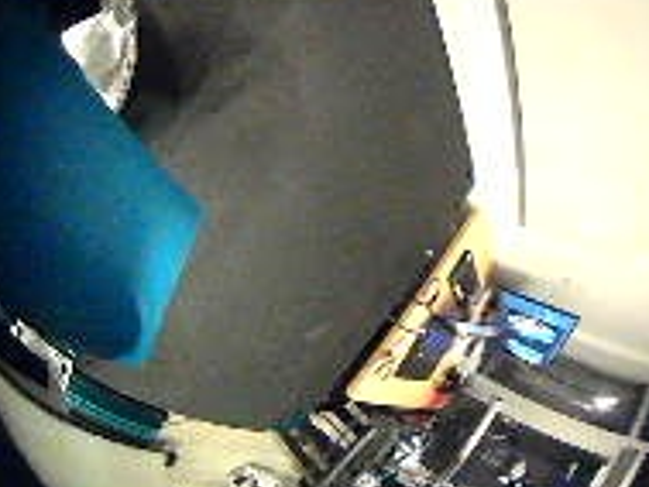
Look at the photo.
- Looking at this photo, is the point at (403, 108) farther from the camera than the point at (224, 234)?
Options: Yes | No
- Yes
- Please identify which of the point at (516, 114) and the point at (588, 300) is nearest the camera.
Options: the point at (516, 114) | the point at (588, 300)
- the point at (516, 114)
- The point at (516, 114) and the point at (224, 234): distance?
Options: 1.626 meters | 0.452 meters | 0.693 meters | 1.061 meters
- 0.693 meters
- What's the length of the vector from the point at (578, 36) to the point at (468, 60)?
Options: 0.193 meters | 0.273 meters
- 0.273 meters
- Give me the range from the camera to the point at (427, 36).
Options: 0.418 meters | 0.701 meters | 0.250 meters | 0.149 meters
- 0.418 meters
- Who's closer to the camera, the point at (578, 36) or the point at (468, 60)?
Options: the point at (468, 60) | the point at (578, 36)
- the point at (578, 36)
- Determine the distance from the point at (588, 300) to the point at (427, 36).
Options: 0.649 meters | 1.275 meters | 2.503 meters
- 1.275 meters
